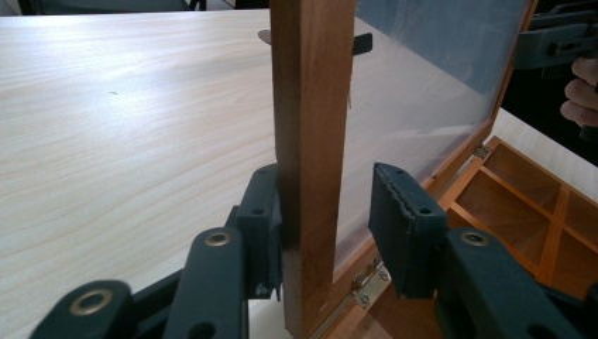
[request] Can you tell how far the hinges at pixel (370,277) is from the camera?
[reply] 131 millimetres
